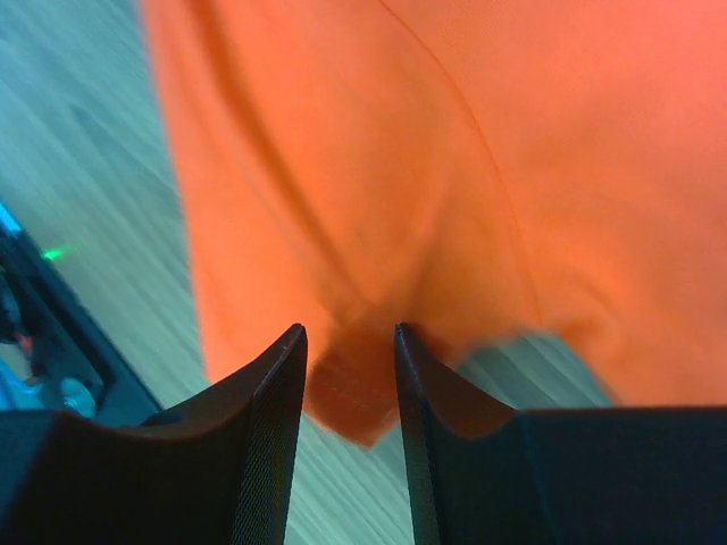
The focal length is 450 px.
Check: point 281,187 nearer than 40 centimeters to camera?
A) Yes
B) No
A
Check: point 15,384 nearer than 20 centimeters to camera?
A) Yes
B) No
B
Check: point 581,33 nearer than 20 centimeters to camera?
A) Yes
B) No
A
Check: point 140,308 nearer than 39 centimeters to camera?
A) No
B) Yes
B
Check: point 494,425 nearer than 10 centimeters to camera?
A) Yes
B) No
A
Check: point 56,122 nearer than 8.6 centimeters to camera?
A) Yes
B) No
B
